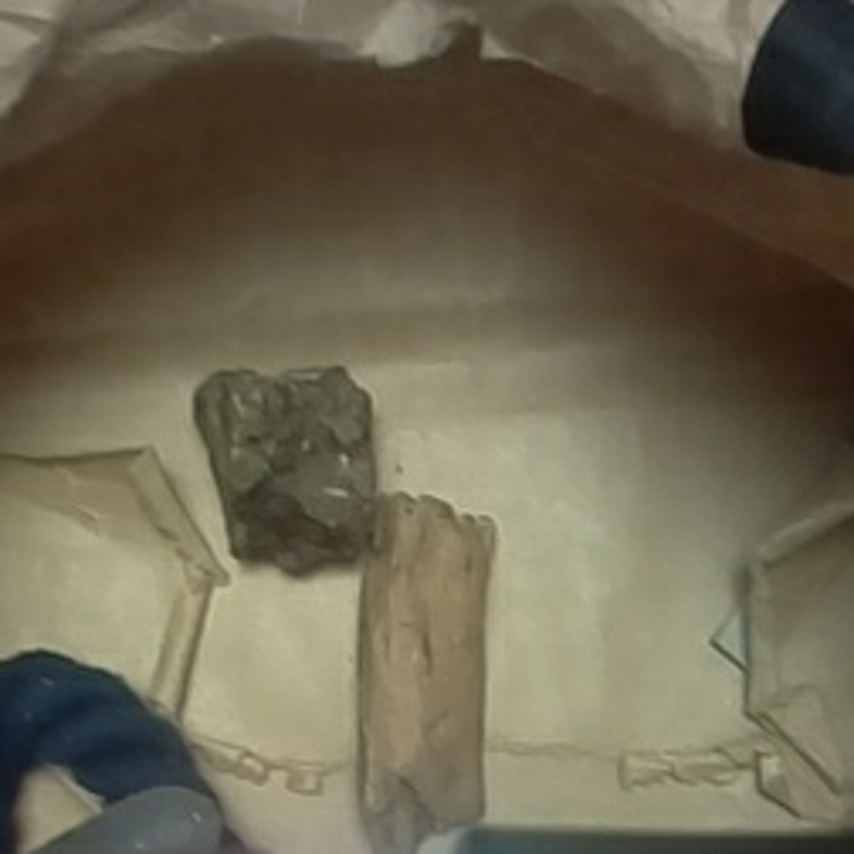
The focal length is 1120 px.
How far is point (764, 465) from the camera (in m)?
0.204
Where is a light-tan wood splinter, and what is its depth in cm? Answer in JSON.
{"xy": [421, 662], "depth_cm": 20.3}
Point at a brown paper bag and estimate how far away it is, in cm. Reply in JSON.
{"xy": [133, 11], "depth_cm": 12.9}
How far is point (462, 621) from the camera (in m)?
0.203
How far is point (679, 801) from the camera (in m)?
0.198
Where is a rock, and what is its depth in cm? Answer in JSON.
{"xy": [293, 459], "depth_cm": 20.7}
